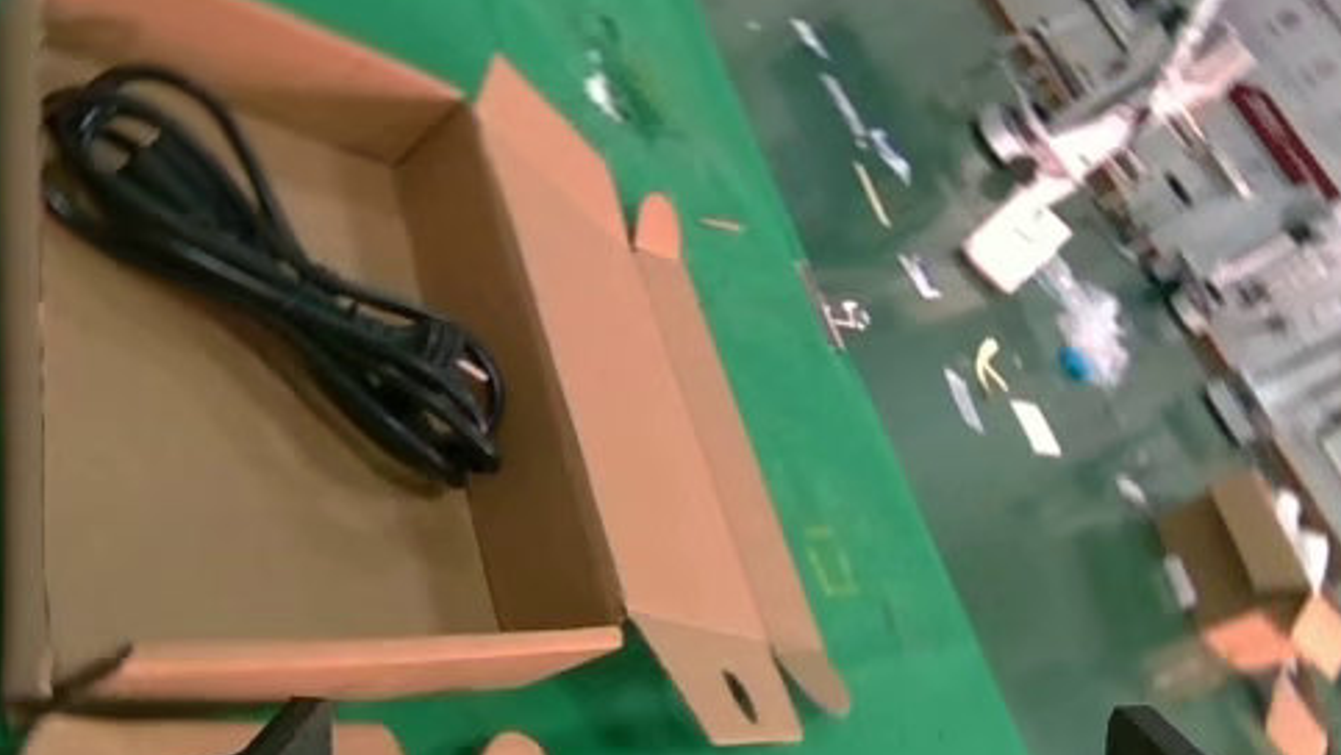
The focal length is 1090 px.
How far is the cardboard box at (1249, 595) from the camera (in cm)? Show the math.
Real span ≈ 40.0 cm
Opposite edges: (1198, 626), (1300, 565)
Span in the image = √((1300 − 1198)² + (626 − 565)²) = 119 px
Depth = focal length × real span ÷ span in the image = 1090 × 40.0 ÷ 119 = 366.4 cm
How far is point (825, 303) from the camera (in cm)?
82.2
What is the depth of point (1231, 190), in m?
6.34
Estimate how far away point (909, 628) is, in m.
0.65
